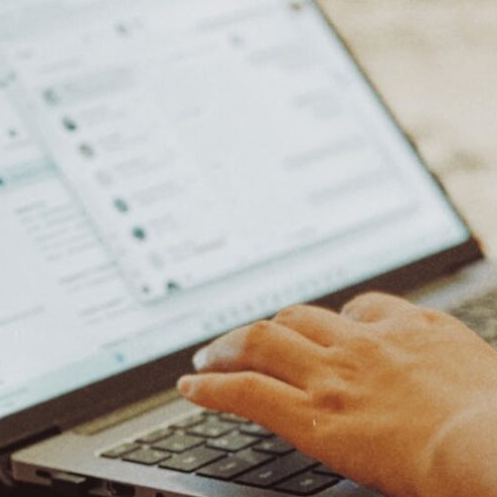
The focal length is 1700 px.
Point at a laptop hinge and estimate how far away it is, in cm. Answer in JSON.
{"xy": [126, 413], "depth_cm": 83.0}
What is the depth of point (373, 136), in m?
0.995
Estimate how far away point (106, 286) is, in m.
0.858
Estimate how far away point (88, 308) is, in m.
0.848
